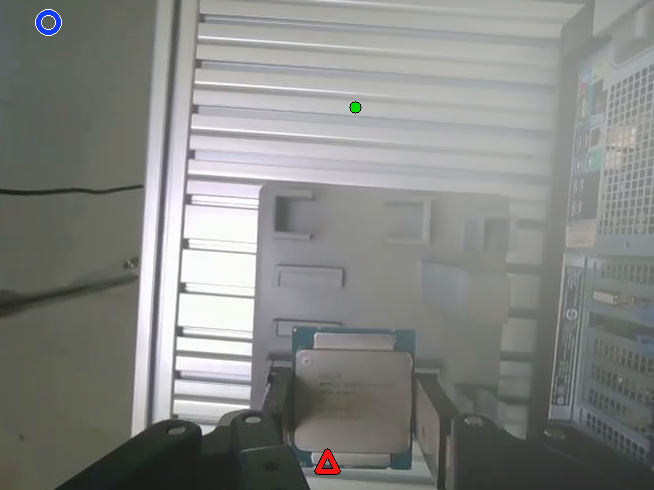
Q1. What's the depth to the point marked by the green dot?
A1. roughly 382 millimetres

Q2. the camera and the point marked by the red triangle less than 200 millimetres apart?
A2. yes

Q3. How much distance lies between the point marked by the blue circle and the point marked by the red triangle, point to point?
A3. roughly 1510 millimetres

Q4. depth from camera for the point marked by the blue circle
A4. roughly 1224 millimetres

